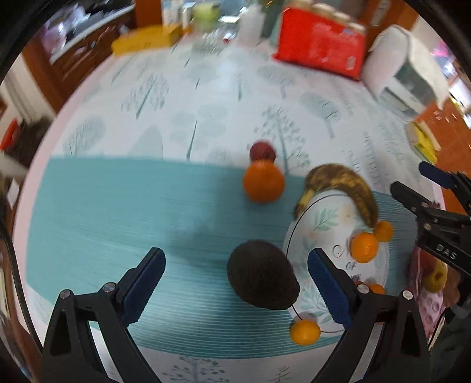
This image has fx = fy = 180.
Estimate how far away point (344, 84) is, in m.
0.353
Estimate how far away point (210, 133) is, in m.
0.228
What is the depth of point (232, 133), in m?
0.233
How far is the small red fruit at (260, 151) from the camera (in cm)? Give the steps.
Actual size: about 3.0 cm
Edges: (249, 151), (275, 151)
Size in pixels = 275 - 249 = 26 px
Distance = focal length * actual size / size in pixels = 180 * 3.0 / 26 = 20.8 cm
